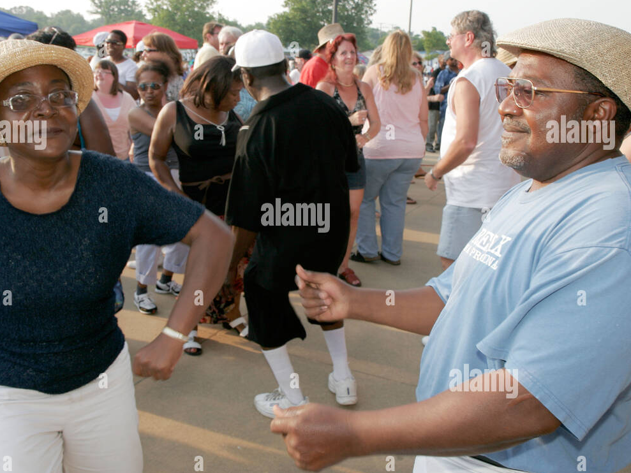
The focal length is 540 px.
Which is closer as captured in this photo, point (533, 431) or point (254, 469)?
point (533, 431)

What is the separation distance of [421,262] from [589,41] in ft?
16.2

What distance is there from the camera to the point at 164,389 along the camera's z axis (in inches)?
142

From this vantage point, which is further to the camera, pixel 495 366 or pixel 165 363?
pixel 165 363

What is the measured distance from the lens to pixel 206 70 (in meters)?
3.92

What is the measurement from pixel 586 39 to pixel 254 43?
2089mm

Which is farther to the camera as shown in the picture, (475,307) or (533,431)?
(475,307)

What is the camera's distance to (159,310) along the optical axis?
4.77 meters

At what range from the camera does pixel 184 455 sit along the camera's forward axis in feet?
9.81

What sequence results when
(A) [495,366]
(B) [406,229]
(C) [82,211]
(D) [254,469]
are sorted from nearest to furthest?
(A) [495,366], (C) [82,211], (D) [254,469], (B) [406,229]

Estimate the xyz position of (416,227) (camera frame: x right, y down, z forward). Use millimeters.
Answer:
(1378, -125, 7497)

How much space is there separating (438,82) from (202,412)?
10.5 m

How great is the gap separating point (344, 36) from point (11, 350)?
14.4 ft

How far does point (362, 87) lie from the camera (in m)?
5.39

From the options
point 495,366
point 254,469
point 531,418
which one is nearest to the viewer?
point 531,418

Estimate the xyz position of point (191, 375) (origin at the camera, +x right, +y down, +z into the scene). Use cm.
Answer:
(-88, 99, 382)

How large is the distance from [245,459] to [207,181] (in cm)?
203

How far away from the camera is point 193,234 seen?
1.97m

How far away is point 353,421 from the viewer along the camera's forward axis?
49.8 inches

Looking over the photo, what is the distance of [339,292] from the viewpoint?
191 centimetres

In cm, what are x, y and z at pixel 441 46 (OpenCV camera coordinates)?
(1636, -2462, 7153)

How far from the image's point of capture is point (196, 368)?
3.91 meters

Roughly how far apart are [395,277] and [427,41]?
2779 inches
